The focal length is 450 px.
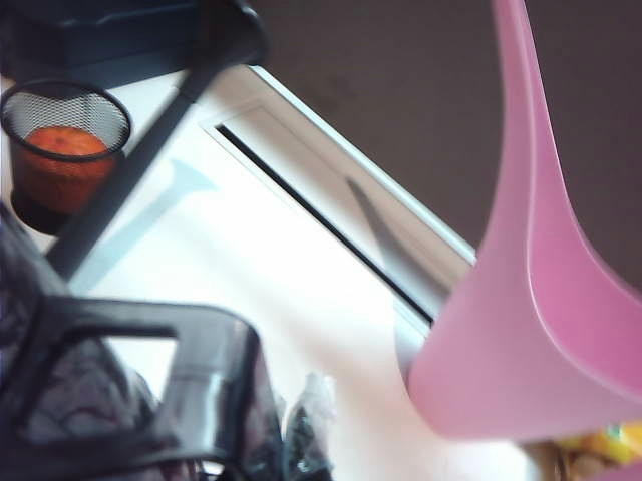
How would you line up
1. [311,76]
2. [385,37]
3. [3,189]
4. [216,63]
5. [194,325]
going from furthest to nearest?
1. [311,76]
2. [385,37]
3. [3,189]
4. [216,63]
5. [194,325]

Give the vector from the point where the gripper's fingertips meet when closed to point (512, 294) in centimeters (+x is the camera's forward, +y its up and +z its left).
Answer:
(21.4, 0.0, -13.4)

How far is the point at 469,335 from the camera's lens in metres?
0.350

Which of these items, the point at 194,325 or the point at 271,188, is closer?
the point at 194,325

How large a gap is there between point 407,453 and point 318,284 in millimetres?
178

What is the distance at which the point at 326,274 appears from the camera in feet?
1.600

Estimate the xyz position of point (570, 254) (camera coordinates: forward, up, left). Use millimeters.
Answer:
(364, -12, -193)

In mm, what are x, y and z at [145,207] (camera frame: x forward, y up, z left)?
(443, 30, 175)

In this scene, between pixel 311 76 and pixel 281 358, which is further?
pixel 311 76

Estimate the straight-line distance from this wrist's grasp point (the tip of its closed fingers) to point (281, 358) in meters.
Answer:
0.321

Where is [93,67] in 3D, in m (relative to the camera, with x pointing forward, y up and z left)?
(0.472, 0.177, 0.240)

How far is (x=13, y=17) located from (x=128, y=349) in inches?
12.53

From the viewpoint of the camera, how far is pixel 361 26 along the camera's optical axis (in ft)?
1.707

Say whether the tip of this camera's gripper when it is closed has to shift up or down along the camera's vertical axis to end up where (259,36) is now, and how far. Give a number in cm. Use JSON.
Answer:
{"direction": "up", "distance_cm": 15.7}

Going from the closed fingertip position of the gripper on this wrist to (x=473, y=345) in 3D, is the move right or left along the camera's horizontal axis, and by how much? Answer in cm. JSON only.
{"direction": "right", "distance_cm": 12.1}

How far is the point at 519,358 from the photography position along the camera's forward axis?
1.032ft

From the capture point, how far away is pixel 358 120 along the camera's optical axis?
59.2 centimetres

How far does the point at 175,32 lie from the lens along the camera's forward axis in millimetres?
533

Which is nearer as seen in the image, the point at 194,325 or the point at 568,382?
the point at 194,325

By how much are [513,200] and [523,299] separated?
6.7cm

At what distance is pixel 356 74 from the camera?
0.557 meters

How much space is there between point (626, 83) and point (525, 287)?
0.786ft

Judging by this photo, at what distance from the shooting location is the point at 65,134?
0.367 metres

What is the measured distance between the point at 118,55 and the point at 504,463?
571 millimetres

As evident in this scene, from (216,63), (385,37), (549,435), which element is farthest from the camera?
(385,37)

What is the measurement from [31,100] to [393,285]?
0.382m

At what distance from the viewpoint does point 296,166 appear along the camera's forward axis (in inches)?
22.57
